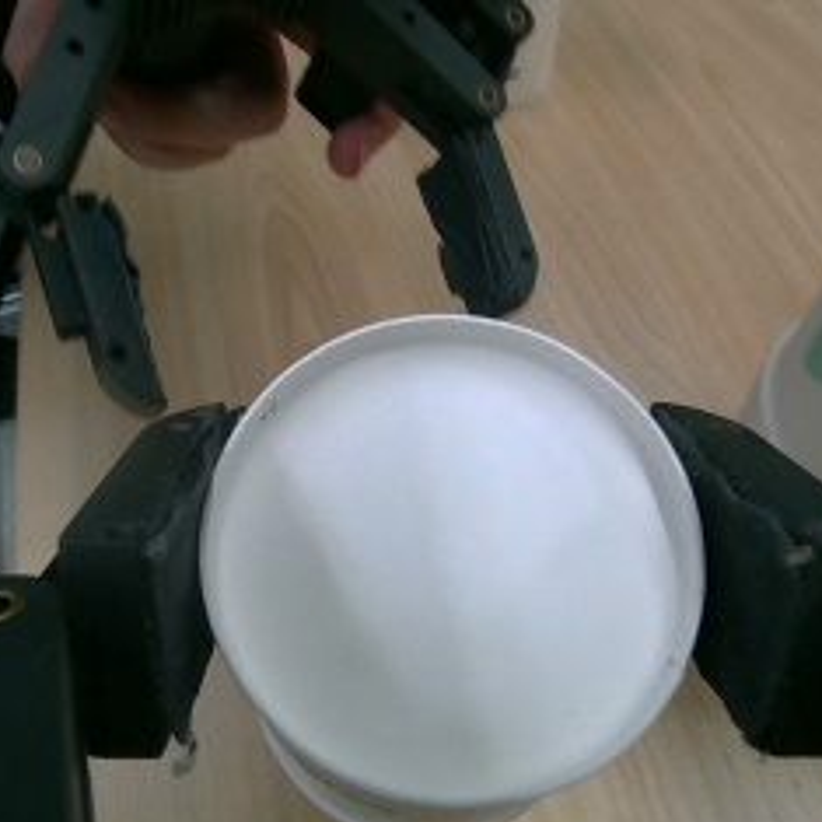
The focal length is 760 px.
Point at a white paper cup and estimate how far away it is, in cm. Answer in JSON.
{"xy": [452, 533], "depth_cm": 8.1}
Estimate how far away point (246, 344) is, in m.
0.319
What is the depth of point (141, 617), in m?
0.069
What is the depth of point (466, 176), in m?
0.170
